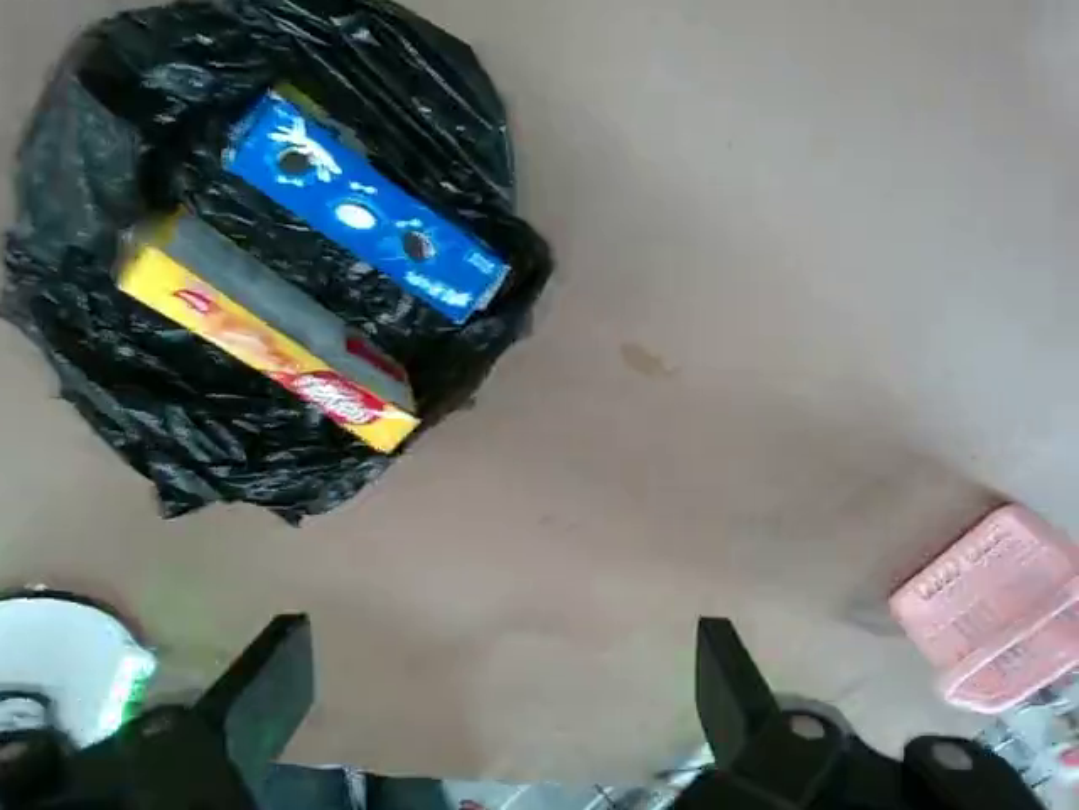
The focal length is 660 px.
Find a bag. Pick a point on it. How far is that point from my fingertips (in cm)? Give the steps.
Where the fingertips would meet: pixel (507, 626), depth ≈ 15.6 cm
Bag: pixel (268, 253), depth ≈ 46.2 cm
Forward = object depth - fingertip depth = 46.2 - 15.6 = 30.6 cm
Right of the fingertips ≈ -18.6 cm
Down from the fingertips ≈ -16.4 cm
Total distance = √(forward² + right² + down²) = √(30.6² + (-18.6)² + (-16.4)²) = 39.4 cm
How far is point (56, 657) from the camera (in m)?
0.579
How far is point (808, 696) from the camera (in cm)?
111.0
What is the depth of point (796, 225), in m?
0.557
